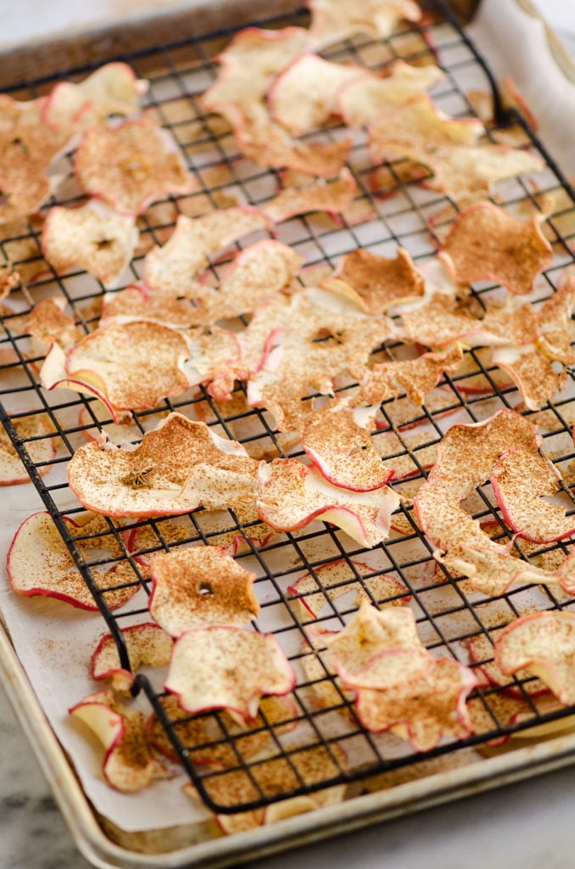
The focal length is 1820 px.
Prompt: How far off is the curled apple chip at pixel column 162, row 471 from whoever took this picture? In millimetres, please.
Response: 659 millimetres

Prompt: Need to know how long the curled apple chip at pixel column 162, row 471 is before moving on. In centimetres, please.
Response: 6.8 centimetres

